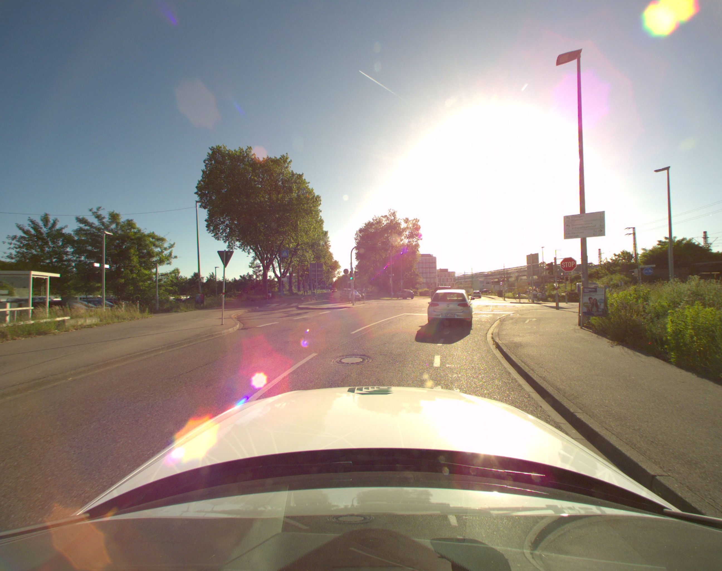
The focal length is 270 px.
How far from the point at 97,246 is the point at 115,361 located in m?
17.2

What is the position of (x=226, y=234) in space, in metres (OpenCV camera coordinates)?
(-23.30, -8.05, 45.12)

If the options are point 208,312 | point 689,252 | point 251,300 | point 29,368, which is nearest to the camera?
point 29,368

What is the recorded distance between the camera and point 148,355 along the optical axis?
6.70 m

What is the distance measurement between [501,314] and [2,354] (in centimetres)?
1751

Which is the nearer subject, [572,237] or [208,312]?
[572,237]

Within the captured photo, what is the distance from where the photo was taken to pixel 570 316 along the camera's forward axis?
1111 cm

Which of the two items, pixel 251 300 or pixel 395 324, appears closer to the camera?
pixel 395 324

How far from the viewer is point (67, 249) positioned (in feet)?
52.4

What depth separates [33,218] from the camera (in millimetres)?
15723

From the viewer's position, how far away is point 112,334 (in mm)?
9094

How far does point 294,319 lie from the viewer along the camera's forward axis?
544 inches

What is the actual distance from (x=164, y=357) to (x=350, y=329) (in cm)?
532

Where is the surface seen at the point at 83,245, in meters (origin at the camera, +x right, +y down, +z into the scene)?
(-17.62, -2.37, 16.82)

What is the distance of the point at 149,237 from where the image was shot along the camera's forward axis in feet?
62.7

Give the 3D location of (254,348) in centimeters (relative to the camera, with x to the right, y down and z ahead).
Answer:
(-289, 165, 699)

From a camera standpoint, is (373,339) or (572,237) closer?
(373,339)

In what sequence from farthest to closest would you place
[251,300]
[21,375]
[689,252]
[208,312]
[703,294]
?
[689,252] → [251,300] → [208,312] → [703,294] → [21,375]

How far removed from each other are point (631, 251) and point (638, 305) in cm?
7941

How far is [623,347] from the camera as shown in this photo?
5591 millimetres

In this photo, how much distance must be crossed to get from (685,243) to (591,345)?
2261 inches

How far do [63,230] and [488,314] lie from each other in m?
24.8

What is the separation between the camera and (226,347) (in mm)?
7256
